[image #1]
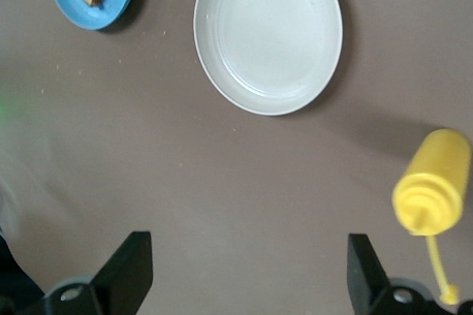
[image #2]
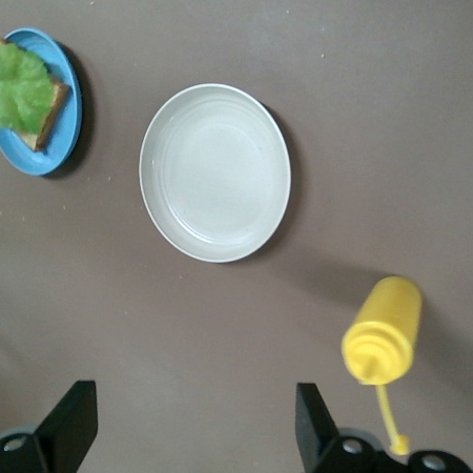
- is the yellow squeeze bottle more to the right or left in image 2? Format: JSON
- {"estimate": "right"}
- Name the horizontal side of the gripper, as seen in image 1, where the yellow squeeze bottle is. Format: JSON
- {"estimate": "right"}
